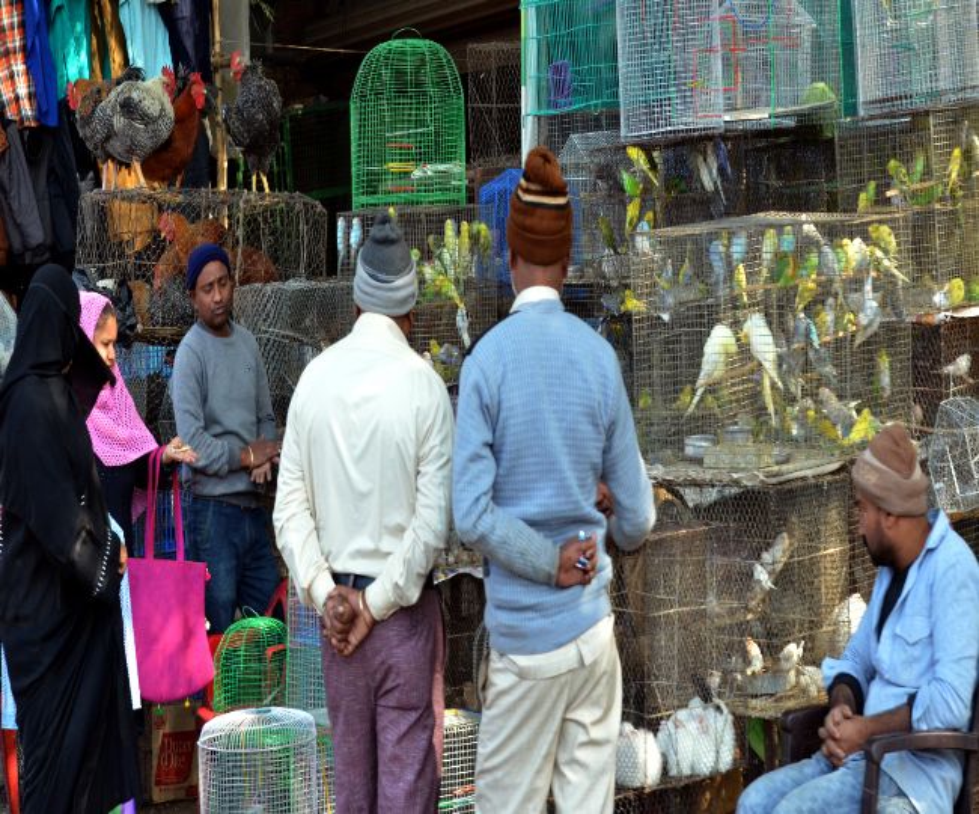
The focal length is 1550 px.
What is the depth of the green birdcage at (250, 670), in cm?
566.8
